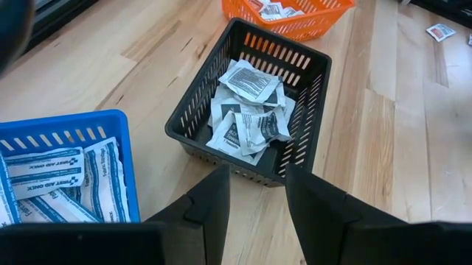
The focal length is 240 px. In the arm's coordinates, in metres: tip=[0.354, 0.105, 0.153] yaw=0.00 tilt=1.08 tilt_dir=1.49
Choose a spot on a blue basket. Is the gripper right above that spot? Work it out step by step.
Blue basket: at (67, 172)
Spot straight below the gripper: (229, 250)
Offset right in the image ≈ -0.124 m
Offset up in the image ≈ 0.034 m
Image right, in the arm's axes = (cos(yaw), sin(yaw)) = (cos(0.00), sin(0.00)) = (1.000, 0.000)
Image up, in the arm's axes = (-sin(yaw), cos(yaw)) = (0.000, 1.000)
Move = offset right × image right + offset up × image up = -0.124 × (1.000, 0.000) + 0.034 × (0.000, 1.000) = (-0.124, 0.034) m
New position = tip + move = (0.354, 0.105) + (-0.124, 0.034) = (0.230, 0.139) m
Distance to move = √((-0.124)² + 0.034²) = 0.129 m
Lined up (within 0.02 m)? 0.129 ≥ 0.02, so no
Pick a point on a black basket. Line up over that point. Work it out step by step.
Black basket: at (247, 110)
Spot straight below the gripper: (229, 250)
Offset right in the image ≈ 0.011 m
Offset up in the image ≈ 0.126 m
Image right, in the arm's axes = (cos(yaw), sin(yaw)) = (cos(0.00), sin(0.00)) = (1.000, 0.000)
Image up, in the arm's axes = (-sin(yaw), cos(yaw)) = (0.000, 1.000)
Move = offset right × image right + offset up × image up = 0.011 × (1.000, 0.000) + 0.126 × (0.000, 1.000) = (0.011, 0.126) m
New position = tip + move = (0.354, 0.105) + (0.011, 0.126) = (0.365, 0.231) m
Distance to move = √(0.011² + 0.126²) = 0.126 m
Lined up to begin with (within 0.02 m)? 0.126 ≥ 0.02, so no
